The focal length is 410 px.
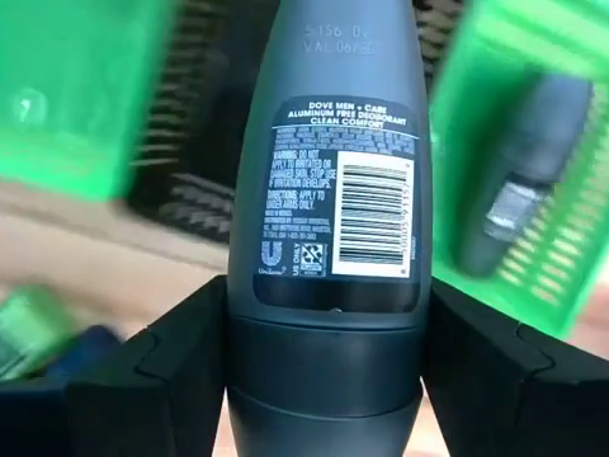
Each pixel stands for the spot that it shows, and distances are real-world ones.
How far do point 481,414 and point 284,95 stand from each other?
68 mm

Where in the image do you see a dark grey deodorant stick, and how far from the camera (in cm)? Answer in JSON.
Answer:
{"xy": [336, 165], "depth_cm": 7.7}

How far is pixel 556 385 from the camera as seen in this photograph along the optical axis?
0.056 meters

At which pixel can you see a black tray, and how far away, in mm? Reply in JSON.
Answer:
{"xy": [196, 191], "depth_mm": 219}

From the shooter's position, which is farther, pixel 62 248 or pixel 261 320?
pixel 62 248

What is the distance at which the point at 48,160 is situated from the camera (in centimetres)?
19.2

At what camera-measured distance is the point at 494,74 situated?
0.751ft

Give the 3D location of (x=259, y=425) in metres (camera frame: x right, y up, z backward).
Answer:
(-0.009, -0.038, -0.078)

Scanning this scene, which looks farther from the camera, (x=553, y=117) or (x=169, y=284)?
(x=169, y=284)

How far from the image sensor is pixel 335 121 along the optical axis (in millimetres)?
79

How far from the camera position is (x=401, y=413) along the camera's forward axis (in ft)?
0.266

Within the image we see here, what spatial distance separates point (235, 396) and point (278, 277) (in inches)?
1.12

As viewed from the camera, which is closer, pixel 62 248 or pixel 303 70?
pixel 303 70

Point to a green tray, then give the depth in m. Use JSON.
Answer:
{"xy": [24, 88], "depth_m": 0.197}

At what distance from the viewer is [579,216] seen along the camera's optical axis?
221 mm

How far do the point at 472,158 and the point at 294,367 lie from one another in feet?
0.658

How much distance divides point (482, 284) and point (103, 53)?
0.232m

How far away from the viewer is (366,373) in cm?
7.6

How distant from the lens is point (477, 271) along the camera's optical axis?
0.754 feet

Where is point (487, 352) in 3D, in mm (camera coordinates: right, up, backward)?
(31, -21, -70)
